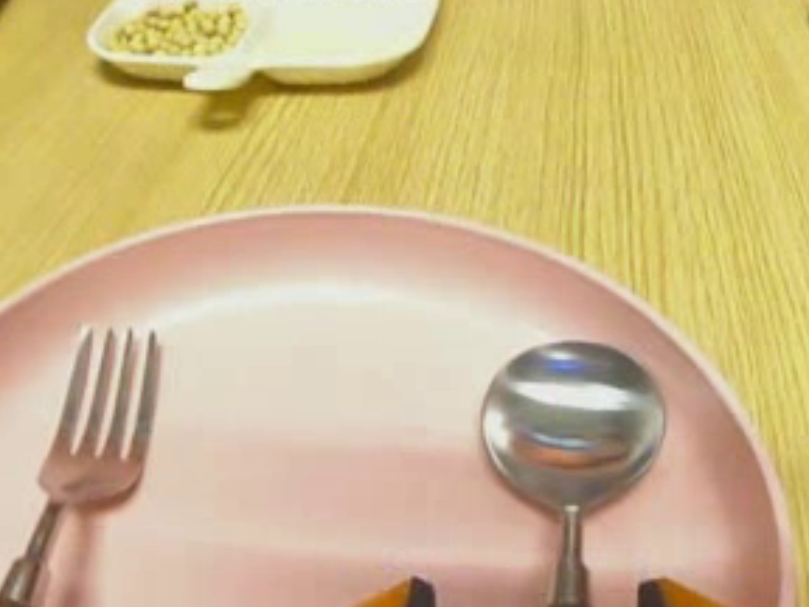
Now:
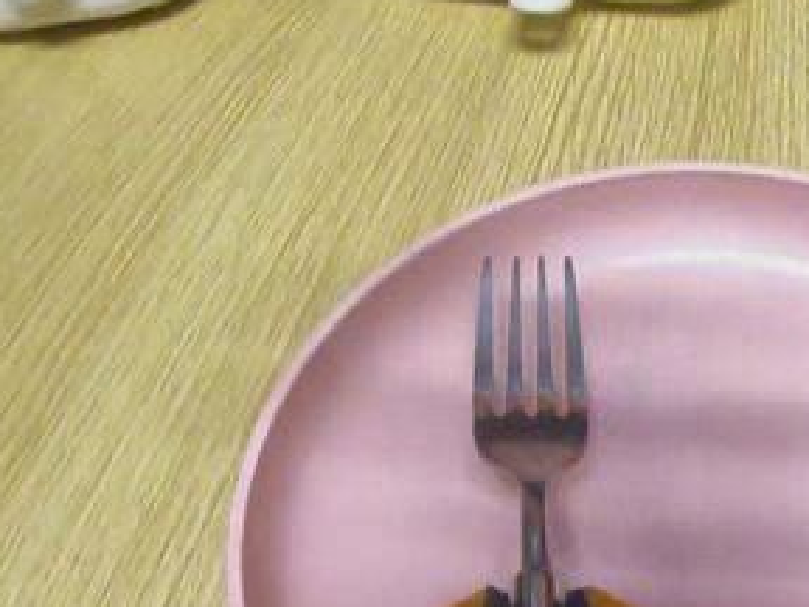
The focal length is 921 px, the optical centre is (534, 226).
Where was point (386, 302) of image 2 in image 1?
[5, 341]
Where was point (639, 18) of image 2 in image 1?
[315, 97]
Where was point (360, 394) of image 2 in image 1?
out of view
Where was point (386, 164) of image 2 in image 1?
[54, 226]
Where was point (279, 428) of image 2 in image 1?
out of view
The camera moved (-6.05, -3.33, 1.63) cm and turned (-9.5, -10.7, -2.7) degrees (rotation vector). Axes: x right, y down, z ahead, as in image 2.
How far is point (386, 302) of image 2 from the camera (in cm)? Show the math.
Match in image 1: (5, 341)
Lens distortion: too large to triangulate
Depth: about 21.7 cm
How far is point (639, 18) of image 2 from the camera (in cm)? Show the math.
Match in image 1: (315, 97)
Lens distortion: too large to triangulate
Depth: about 35.0 cm
